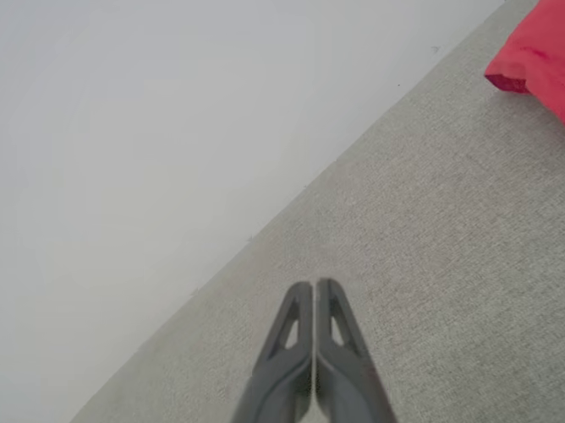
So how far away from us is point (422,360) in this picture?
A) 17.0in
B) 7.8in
B) 7.8in
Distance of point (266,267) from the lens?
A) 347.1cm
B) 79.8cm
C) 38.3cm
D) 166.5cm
C) 38.3cm
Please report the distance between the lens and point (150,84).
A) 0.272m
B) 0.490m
B) 0.490m
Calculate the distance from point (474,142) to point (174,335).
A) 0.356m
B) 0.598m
A) 0.356m
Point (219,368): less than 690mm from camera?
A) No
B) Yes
B) Yes
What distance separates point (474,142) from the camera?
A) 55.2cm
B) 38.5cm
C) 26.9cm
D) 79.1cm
C) 26.9cm
